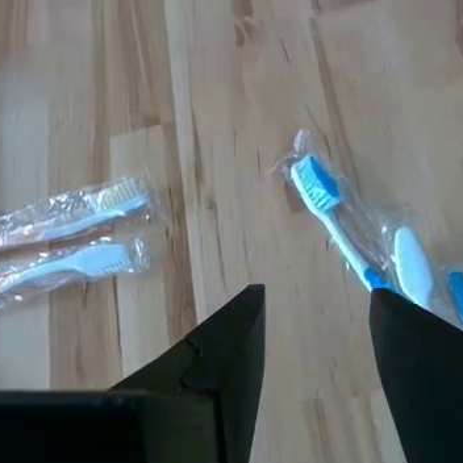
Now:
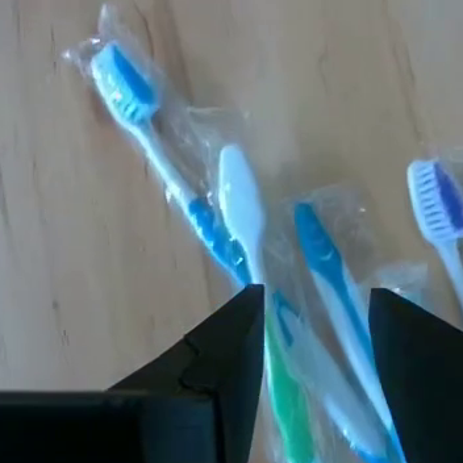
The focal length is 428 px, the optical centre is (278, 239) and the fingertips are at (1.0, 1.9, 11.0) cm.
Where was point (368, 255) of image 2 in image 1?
out of view
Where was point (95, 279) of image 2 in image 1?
[290, 328]
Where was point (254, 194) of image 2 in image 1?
[420, 264]
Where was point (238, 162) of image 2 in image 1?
[407, 240]
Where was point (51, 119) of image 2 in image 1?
[258, 209]
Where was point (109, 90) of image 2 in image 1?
[306, 188]
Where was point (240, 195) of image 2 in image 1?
[412, 266]
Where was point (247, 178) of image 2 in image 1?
[415, 252]
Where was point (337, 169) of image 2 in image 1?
out of view
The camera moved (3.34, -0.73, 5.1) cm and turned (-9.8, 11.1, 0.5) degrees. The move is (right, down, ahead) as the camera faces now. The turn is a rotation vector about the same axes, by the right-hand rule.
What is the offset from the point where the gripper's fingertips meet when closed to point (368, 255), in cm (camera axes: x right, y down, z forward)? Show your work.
In image 1: out of view, so can't triangulate
Estimated depth ≈ 15.4 cm
Right of the camera = (x - centre x) * depth / focal length = (368 - 278) * 15.4 / 428 = 3.2 cm
Down from the camera = (y - centre y) * depth / focal length = (255 - 239) * 15.4 / 428 = 0.6 cm
From the fingertips = (right, down, depth) - fingertips = (3.2, 0.6, 15.4) - (1.0, 1.9, 11.0) = (2.2, -1.3, 4.4) cm
Between the fingers? no
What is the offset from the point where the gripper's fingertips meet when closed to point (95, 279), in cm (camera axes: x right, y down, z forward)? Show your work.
In image 1: (290, 328)
Lens distortion: small
Without the rotation = (290, 328) rotated by (9.8, -11.1, -0.5) degrees = (207, 254)
Parallax in x = 207 - 95 = 112 px
Pixels from centre = 207 - 278 = -71 px
Depth = (focal length * move right - pixels from centre * move ahead) / parallax = (428 * 3.34 - (-71) * 5.1) / 112 = (1429.52 - (-362.1)) / 112 = 1791.62 / 112 = 16.0 cm
Right of the camera = (x - centre x) * depth / focal length = (95 - 278) * 16.0 / 428 = -6.8 cm
Down from the camera = (y - centre y) * depth / focal length = (279 - 239) * 16.0 / 428 = 1.5 cm
From the fingertips = (right, down, depth) - fingertips = (-6.8, 1.5, 16.0) - (1.0, 1.9, 11.0) = (-7.8, -0.4, 5.0) cm
Between the fingers? no
